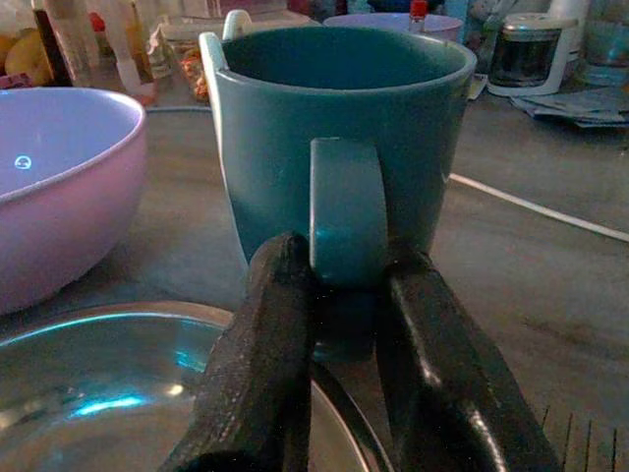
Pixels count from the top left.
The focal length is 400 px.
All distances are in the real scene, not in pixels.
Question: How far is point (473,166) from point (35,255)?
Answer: 26.0 centimetres

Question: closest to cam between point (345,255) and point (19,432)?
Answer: point (345,255)

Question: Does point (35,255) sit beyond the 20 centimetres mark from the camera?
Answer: no

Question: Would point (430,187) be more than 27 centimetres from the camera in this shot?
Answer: no

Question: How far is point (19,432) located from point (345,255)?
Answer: 13.4 centimetres

